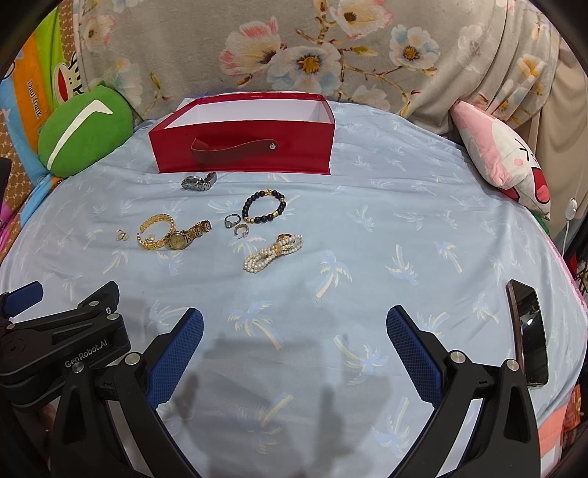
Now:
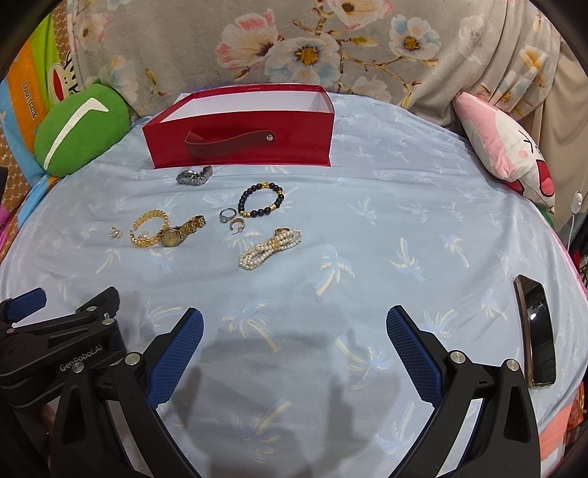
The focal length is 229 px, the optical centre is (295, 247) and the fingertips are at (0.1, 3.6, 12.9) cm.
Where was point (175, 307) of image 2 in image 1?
[181, 307]
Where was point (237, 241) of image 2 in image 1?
[242, 246]
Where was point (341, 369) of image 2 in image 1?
[338, 366]
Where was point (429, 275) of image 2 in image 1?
[424, 280]
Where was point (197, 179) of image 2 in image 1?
[202, 185]
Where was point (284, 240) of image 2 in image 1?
[286, 245]
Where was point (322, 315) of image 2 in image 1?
[321, 316]
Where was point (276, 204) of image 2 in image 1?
[278, 211]
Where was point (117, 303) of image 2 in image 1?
[116, 297]
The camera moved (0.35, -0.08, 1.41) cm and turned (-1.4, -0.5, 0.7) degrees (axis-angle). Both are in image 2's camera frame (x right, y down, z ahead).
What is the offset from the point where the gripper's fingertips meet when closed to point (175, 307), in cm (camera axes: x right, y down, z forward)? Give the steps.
In image 1: (181, 307)
Lens distortion: too large to triangulate
Depth ~ 18.3 cm
Right of the camera ~ -11.0 cm
Down from the camera ~ 5.5 cm
Offset = (right, down, depth) - fingertips = (-11.0, 5.5, 18.3) - (0.1, 3.6, 12.9) = (-11.1, 1.9, 5.4) cm
Between the fingers? no
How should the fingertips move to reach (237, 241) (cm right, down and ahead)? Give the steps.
In image 1: (242, 246)
Lens distortion: small
Without the rotation = (242, 246) rotated by (1.4, 0.5, -0.7) degrees = (244, 241)
Parallax in x = 244 - 237 = 7 px, too small to triangulate
Depth ~ 23.9 cm
Right of the camera = (x - centre x) * depth / focal length = (237 - 295) * 23.9 / 229 = -6.1 cm
Down from the camera = (y - centre y) * depth / focal length = (241 - 247) * 23.9 / 229 = -0.6 cm
Offset = (right, down, depth) - fingertips = (-6.1, -0.6, 23.9) - (0.1, 3.6, 12.9) = (-6.2, -4.2, 11.0) cm
Between the fingers? no
